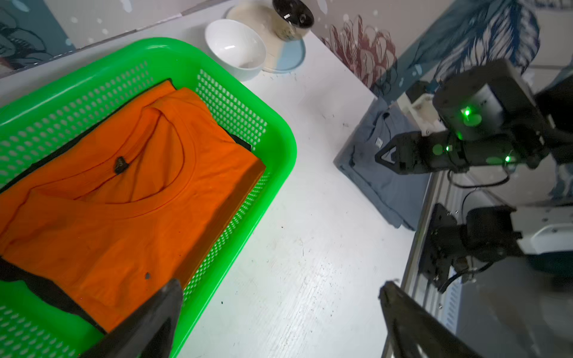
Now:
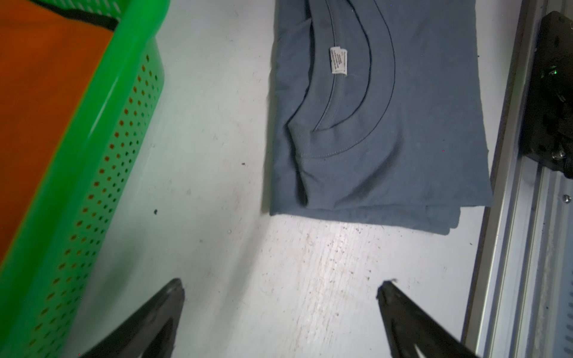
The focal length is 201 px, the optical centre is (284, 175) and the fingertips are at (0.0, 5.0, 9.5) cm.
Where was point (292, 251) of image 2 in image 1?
[295, 284]
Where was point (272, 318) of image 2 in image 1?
[276, 320]
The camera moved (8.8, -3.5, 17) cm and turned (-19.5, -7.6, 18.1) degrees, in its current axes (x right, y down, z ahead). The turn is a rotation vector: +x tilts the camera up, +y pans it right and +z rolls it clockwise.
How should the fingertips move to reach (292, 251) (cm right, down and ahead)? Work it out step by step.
Same point in image 1: (295, 284)
Lens distortion: small, but non-square pixels can throw off triangulation
Estimated depth ≈ 18.0 cm
Right of the camera ≈ 0.8 cm
Down from the camera ≈ 6.3 cm
From the fingertips = (right, down, depth) - fingertips = (0.8, 6.3, 18.0) - (0.0, 5.0, 9.5) = (0.8, 1.3, 8.5) cm
Is that point where the fingertips would close? no
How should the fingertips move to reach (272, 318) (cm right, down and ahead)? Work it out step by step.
Same point in image 1: (276, 320)
Lens distortion: small
Without the rotation = (276, 320) rotated by (19.5, 7.6, -18.1) degrees = (331, 228)
Parallax in y = 228 - 318 = -90 px
Pixels from centre = 228 - 175 = 53 px
Depth = (focal length × move down - pixels from centre × move ahead) / parallax = (201 × (-3.5) - 53 × 17) / (-90) = (-703.5 - 901) / (-90) = -1604.5 / (-90) = 17.8 cm
Right of the camera ≈ -1.1 cm
Down from the camera ≈ 11.9 cm
From the fingertips = (right, down, depth) - fingertips = (-1.1, 11.9, 17.8) - (0.0, 5.0, 9.5) = (-1.1, 6.9, 8.3) cm
Is that point where the fingertips would close? no
